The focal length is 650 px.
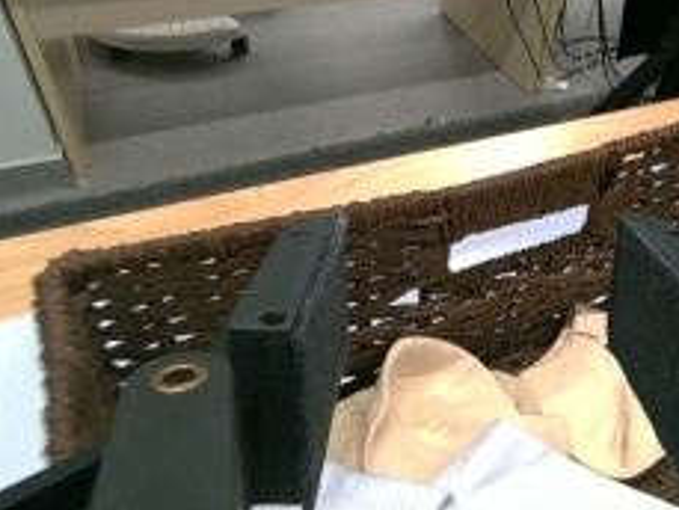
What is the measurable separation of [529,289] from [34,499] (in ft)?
0.895

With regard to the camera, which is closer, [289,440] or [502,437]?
[289,440]

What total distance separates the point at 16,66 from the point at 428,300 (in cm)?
126.3

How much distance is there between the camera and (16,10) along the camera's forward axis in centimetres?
123.4

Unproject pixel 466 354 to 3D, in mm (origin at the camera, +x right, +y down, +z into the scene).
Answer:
(61, 47, 300)

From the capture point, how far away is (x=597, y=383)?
0.304 m

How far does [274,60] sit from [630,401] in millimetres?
1747

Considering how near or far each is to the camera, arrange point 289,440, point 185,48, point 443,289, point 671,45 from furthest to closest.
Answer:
point 185,48
point 671,45
point 443,289
point 289,440

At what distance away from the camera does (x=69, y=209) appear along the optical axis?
1.425m

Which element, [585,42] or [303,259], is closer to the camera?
[303,259]

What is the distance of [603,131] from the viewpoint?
515 millimetres

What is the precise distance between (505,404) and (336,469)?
84 mm

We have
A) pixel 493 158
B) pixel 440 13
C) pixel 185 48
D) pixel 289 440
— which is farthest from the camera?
pixel 440 13

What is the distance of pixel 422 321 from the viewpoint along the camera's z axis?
0.965 ft

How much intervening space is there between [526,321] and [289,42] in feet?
5.882

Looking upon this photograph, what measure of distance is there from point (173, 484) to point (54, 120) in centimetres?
149.5

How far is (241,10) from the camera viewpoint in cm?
136.8

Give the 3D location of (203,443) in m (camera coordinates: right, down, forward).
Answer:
(-0.012, 0.017, 0.060)

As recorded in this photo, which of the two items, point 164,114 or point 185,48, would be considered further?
point 185,48

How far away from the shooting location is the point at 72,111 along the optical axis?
152.5cm

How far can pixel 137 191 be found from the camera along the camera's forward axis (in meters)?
1.463

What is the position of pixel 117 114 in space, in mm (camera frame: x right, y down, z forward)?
(-558, -360, 1696)

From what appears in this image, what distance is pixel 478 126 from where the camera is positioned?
159.7 centimetres
